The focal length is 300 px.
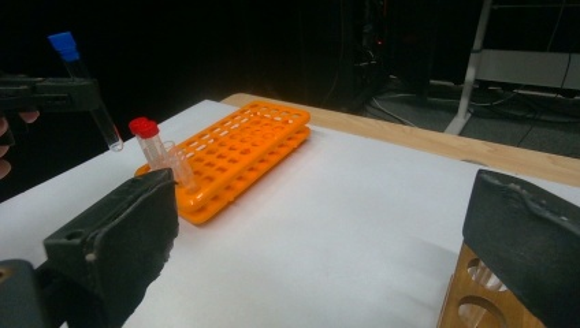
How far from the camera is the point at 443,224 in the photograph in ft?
1.03

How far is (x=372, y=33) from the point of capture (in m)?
1.92

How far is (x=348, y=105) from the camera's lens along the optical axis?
174.2 centimetres

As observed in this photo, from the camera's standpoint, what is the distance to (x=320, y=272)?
11.26 inches

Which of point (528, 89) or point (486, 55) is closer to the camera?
point (486, 55)

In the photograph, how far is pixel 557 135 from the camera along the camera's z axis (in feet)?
4.66

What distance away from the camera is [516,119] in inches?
61.94

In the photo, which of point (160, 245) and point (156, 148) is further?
point (156, 148)

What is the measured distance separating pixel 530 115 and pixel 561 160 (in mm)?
1527

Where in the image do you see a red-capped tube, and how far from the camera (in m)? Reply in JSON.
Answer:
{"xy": [147, 137], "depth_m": 0.314}

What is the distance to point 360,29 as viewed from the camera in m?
1.78

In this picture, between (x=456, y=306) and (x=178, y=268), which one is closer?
(x=456, y=306)

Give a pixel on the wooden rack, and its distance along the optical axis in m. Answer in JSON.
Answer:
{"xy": [480, 302], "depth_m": 0.163}

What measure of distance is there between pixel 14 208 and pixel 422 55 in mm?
1713

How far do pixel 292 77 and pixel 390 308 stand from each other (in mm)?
1653

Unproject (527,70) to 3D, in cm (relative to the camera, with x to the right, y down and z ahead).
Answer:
(109.0, -42.7, 135.2)

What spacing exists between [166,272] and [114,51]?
954 mm

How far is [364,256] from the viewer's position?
0.29 meters

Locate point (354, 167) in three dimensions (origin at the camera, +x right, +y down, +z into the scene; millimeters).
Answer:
(91, 6, 414)
